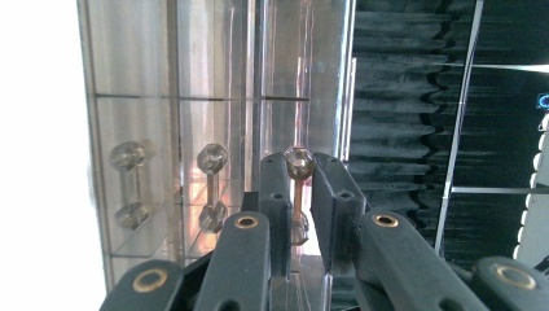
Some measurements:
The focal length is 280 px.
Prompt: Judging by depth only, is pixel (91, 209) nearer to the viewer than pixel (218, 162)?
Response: No.

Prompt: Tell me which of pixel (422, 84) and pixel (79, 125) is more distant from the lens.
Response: Pixel (422, 84).

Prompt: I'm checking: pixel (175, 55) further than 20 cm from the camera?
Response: No.

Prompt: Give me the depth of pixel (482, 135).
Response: 178.3 cm.

